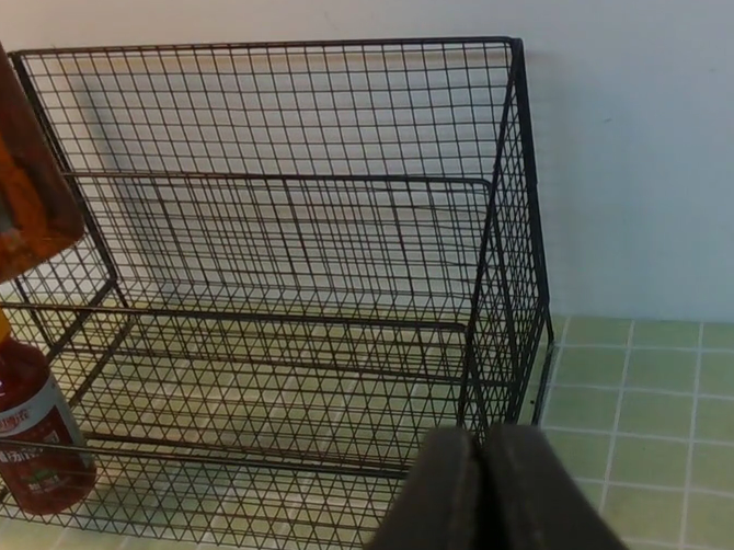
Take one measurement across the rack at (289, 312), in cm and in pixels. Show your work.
Physical size ≈ 32.8 cm
Edge pixels: (203, 46), (214, 542)
Size in the image = √((214 - 203)² + (542 - 46)²) = 496 px
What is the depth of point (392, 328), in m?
0.70
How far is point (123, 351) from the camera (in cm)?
79.5
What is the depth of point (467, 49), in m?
0.63
